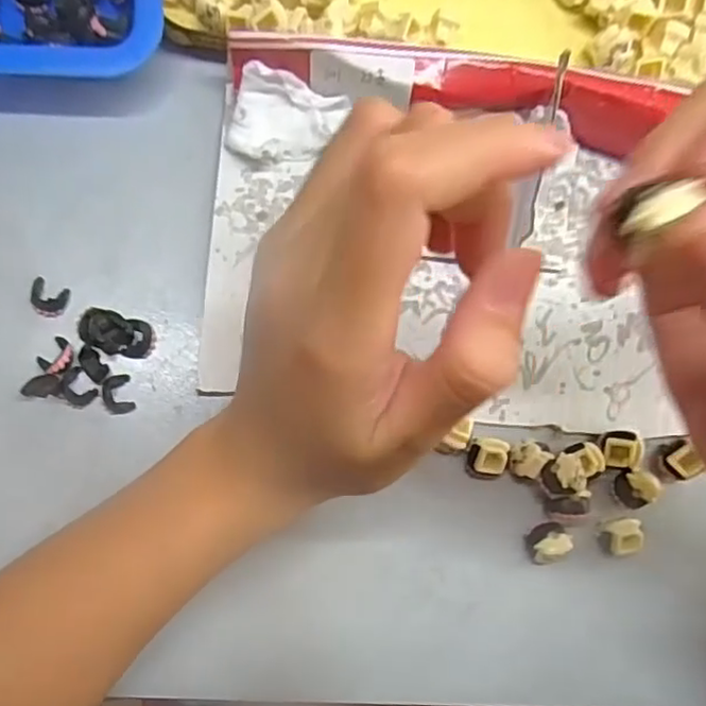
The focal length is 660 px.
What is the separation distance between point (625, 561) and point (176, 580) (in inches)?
7.44

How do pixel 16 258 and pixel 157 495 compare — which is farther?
pixel 16 258

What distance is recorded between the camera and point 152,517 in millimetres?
212

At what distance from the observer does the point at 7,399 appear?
0.256 meters

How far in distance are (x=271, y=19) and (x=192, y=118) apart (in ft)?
0.149

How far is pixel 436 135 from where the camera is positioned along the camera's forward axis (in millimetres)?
145

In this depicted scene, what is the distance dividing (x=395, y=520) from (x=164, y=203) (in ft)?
0.546

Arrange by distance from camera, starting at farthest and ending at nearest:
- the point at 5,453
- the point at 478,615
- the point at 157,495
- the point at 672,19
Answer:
the point at 672,19 → the point at 478,615 → the point at 5,453 → the point at 157,495

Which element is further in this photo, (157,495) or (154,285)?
(154,285)

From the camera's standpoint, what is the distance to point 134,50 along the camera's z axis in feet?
0.899

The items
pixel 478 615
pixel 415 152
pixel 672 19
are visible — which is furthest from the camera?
pixel 672 19

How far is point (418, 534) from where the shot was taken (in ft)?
0.937

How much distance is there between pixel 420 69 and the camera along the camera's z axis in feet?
0.941

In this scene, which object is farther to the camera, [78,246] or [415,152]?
[78,246]

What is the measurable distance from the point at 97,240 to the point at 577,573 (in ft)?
0.814

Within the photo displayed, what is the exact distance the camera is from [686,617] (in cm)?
27.8

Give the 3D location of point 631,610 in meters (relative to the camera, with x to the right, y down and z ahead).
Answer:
(0.114, 0.111, 0.284)

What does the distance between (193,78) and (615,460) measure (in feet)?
0.767

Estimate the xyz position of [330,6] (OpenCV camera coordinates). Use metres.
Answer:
(-0.013, -0.129, 0.297)

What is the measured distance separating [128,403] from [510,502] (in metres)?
0.167

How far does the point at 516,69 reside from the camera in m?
0.289

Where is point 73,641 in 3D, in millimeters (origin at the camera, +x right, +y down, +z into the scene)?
(-98, 102, 203)

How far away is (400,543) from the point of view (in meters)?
0.284
